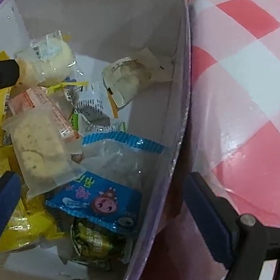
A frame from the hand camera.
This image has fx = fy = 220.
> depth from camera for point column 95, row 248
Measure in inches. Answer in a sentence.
The camera is separated from point column 95, row 248 by 6.4 inches.
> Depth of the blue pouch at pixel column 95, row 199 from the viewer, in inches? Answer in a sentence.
Measured from the camera, the blue pouch at pixel column 95, row 199 is 6.4 inches away.
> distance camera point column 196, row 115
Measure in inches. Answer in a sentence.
Point column 196, row 115 sits 5.3 inches from the camera.
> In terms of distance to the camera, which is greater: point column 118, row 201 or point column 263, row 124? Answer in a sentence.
Between point column 118, row 201 and point column 263, row 124, the greater distance from the camera belongs to point column 118, row 201.
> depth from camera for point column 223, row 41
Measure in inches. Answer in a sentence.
In this image, the depth of point column 223, row 41 is roughly 5.9 inches.
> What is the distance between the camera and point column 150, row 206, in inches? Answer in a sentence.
The distance from the camera to point column 150, row 206 is 5.8 inches.
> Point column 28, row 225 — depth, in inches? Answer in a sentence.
The z-distance from the camera to point column 28, row 225 is 6.4 inches.
